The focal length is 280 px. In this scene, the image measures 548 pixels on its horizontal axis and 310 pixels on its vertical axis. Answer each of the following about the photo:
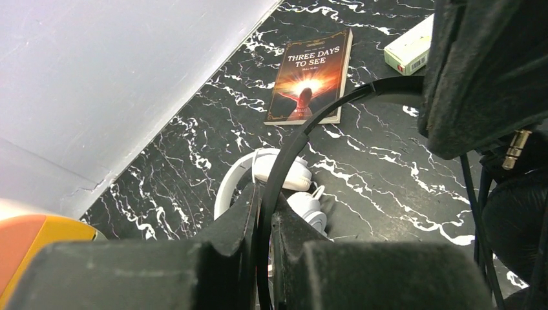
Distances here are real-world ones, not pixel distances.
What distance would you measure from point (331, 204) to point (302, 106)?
19.3cm

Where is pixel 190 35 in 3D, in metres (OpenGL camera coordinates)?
(-0.179, 0.280, -0.639)

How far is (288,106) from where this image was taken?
532 millimetres

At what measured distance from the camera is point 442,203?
0.363 metres

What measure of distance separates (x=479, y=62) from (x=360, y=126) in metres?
0.402

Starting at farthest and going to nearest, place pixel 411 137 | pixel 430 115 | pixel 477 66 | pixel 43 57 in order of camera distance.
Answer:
pixel 43 57 → pixel 411 137 → pixel 430 115 → pixel 477 66

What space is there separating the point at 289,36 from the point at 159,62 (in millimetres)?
298

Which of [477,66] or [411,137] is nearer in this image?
[477,66]

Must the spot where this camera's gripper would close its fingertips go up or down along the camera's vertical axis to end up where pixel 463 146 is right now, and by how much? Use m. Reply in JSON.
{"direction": "up", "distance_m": 0.022}

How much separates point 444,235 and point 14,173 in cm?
75.6

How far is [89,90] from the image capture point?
0.562 metres

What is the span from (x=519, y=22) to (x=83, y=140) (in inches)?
27.79

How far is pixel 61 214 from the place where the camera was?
63.7 cm

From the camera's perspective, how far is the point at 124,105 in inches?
24.32

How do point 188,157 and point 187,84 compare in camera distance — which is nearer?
point 188,157

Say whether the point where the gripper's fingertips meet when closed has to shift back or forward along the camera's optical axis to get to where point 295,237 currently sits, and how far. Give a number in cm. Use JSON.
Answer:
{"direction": "back", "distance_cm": 6.9}

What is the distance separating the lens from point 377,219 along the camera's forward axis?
38.7 centimetres

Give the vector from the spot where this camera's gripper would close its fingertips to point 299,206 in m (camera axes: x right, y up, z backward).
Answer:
(0.043, -0.046, -0.218)

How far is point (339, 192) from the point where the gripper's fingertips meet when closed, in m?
0.299

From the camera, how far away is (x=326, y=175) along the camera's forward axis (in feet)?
1.469

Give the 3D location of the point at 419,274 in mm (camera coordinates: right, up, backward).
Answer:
(17, -13, -31)

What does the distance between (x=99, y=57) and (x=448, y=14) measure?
2.056ft

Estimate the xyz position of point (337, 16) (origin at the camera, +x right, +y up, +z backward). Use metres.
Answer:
(0.150, 0.308, -0.605)

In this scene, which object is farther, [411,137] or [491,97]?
[411,137]

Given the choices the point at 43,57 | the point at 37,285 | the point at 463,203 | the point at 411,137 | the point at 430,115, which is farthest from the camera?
the point at 43,57

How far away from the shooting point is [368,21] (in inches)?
22.11

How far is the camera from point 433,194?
37.2 cm
